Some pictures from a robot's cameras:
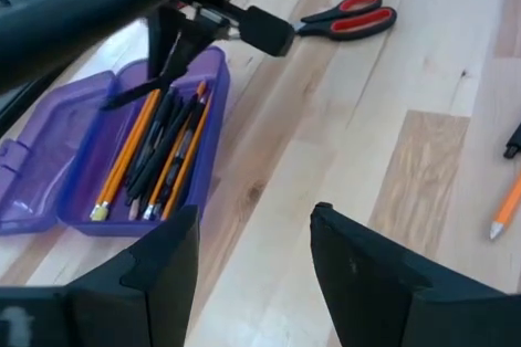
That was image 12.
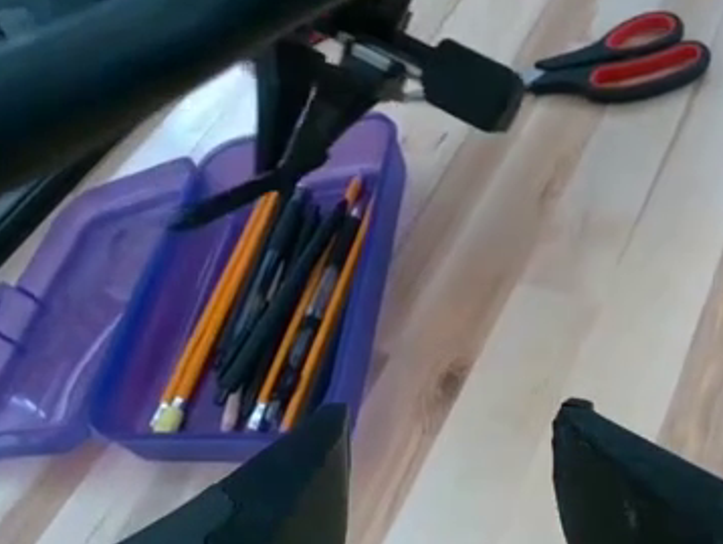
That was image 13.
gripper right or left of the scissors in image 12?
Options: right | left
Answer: left
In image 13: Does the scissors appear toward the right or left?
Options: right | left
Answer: right
